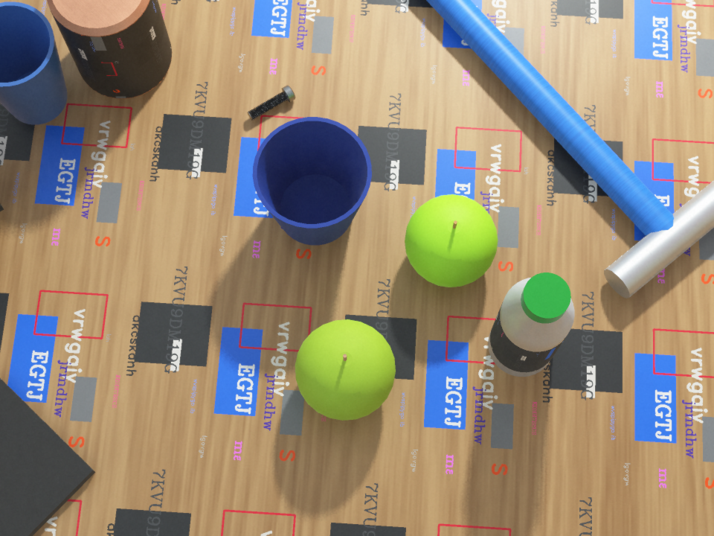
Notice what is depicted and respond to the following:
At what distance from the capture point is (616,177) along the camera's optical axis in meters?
0.924

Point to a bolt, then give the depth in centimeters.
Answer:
(272, 103), 95.9 centimeters

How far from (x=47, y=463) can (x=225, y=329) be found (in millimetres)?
157

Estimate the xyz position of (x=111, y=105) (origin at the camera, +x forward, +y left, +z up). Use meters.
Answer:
(0.967, 0.190, 0.126)

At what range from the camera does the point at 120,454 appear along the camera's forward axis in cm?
88.7

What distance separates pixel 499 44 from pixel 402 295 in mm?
208

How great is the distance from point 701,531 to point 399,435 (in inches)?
8.67

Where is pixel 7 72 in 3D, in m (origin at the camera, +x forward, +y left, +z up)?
(0.954, 0.266, 0.149)

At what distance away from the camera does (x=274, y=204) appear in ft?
3.010

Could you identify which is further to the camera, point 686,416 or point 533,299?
point 686,416

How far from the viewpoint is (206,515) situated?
0.875 metres

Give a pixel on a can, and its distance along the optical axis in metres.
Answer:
(115, 43), 0.881 metres

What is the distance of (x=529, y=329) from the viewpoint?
0.806m

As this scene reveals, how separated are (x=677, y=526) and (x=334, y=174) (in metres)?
0.353

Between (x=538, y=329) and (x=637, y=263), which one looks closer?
(x=538, y=329)

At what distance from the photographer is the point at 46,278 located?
92.6cm

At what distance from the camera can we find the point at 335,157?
0.917 metres

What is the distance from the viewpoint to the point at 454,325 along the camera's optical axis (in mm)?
916
